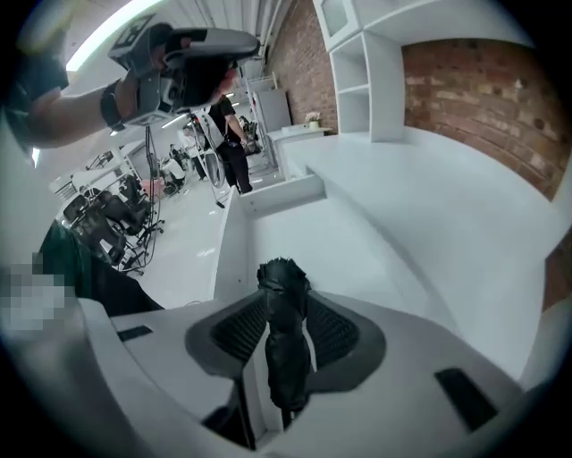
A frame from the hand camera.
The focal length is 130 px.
Query: The spot at (289, 136) further away than the spot at (271, 152)?
Result: no
Query: Say the depth of the spot at (320, 250). (in centimeters)
Result: approx. 31.7 centimeters
Query: What's the camera depth reading for the spot at (286, 149)? (in centimeters)
Result: approx. 66.0 centimeters
